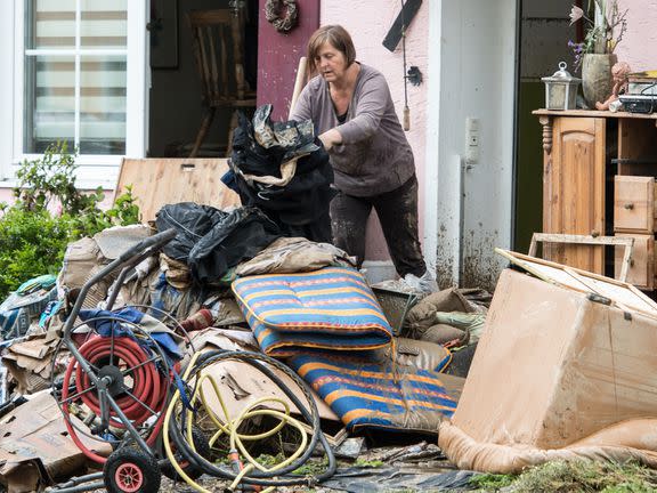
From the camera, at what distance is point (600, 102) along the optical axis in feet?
47.4

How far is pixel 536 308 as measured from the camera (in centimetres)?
1028

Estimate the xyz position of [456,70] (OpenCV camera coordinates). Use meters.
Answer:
(0.82, -1.13, 16.41)

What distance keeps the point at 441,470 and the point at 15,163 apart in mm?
9048

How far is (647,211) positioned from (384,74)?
3215 mm

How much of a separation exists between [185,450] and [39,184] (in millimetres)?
7327

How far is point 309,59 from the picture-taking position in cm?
1479

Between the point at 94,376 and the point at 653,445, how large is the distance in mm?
2144

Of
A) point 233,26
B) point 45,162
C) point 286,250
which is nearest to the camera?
point 286,250

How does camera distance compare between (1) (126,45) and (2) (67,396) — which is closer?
(2) (67,396)

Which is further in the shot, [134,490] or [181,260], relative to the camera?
[181,260]

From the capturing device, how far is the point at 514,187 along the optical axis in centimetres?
1712

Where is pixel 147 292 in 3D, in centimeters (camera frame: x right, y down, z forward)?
(-95, 24, 1344)

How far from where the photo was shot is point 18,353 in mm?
12508

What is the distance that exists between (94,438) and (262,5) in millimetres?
7245

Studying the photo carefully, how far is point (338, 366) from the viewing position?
38.8 feet

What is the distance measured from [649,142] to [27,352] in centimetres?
384

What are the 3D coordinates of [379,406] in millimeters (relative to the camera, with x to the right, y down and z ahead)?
(229, 722, 11544)

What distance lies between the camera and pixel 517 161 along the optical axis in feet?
56.6

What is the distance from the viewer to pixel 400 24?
16349 mm

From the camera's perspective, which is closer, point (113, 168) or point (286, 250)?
point (286, 250)

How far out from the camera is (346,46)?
14.6 metres

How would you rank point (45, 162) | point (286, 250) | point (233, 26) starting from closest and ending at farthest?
1. point (286, 250)
2. point (45, 162)
3. point (233, 26)
